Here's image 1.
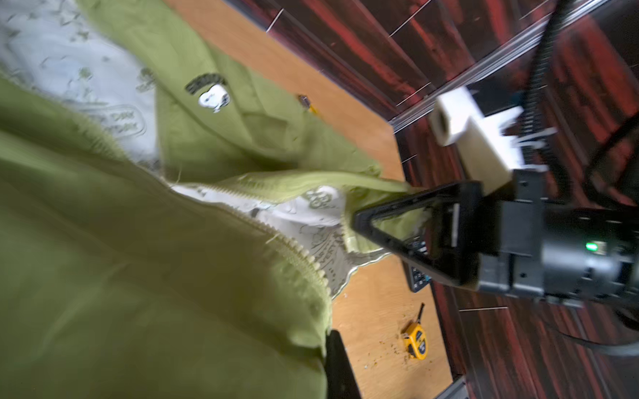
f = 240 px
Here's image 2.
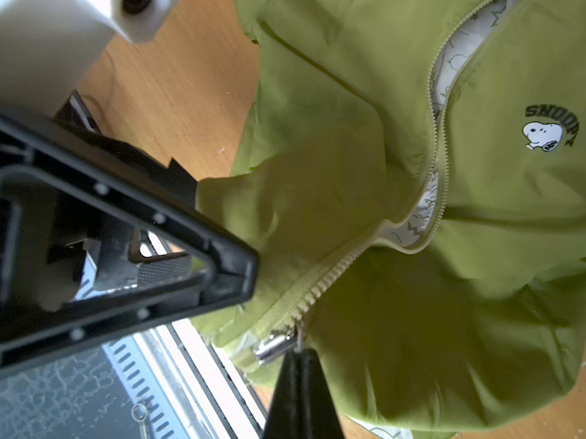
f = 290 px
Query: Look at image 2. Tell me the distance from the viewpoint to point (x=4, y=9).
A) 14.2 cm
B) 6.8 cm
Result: B
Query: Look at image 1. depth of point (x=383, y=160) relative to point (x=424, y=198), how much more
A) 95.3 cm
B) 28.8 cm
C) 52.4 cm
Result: C
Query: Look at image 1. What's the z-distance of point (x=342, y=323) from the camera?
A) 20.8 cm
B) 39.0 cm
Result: B
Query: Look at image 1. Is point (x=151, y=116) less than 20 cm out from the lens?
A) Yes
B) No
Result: B
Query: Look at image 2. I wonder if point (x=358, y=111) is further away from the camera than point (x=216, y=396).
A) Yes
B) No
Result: B
